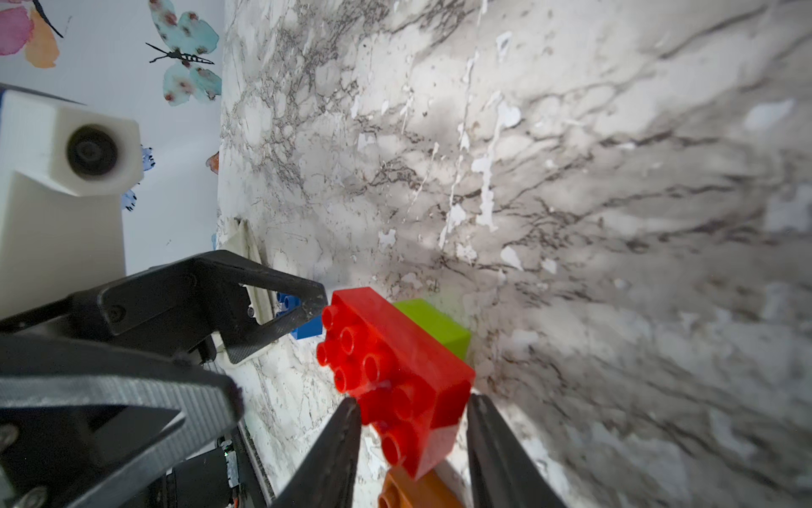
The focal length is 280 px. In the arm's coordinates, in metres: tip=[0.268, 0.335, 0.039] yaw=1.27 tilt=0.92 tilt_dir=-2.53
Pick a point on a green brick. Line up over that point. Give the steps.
Green brick: at (452, 335)
Going straight down, the gripper lands at: (409, 414)
Offset right in the picture ≈ 0.001 m
Offset up in the picture ≈ 0.021 m
Picture right, in the arm's axes = (cos(yaw), sin(yaw)) = (cos(1.27), sin(1.27)) = (0.296, 0.955)
Picture up, in the arm's axes = (-sin(yaw), cos(yaw)) = (-0.955, 0.296)
Move = offset right * picture right + offset up * picture up = 0.001 * (0.296, 0.955) + 0.021 * (-0.955, 0.296) = (-0.020, 0.007) m
New position = tip + move = (0.268, 0.335) + (-0.020, 0.007) = (0.248, 0.342) m
Distance to move = sqrt((-0.020)^2 + 0.007^2) = 0.021 m
Lined up before moving (within 0.02 m)? 0.021 >= 0.02, so no
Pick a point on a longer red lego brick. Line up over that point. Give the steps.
Longer red lego brick: at (407, 379)
Going straight down, the gripper lands at: (409, 414)
Offset right in the picture ≈ 0.009 m
Offset up in the picture ≈ 0.015 m
Picture right, in the arm's axes = (cos(yaw), sin(yaw)) = (cos(1.27), sin(1.27)) = (0.296, 0.955)
Picture up, in the arm's axes = (-sin(yaw), cos(yaw)) = (-0.955, 0.296)
Move = offset right * picture right + offset up * picture up = 0.009 * (0.296, 0.955) + 0.015 * (-0.955, 0.296) = (-0.012, 0.013) m
New position = tip + move = (0.268, 0.335) + (-0.012, 0.013) = (0.256, 0.348) m
Distance to move = sqrt((-0.012)^2 + 0.013^2) = 0.018 m
Lined up before moving (within 0.02 m)? 0.018 < 0.02, so yes
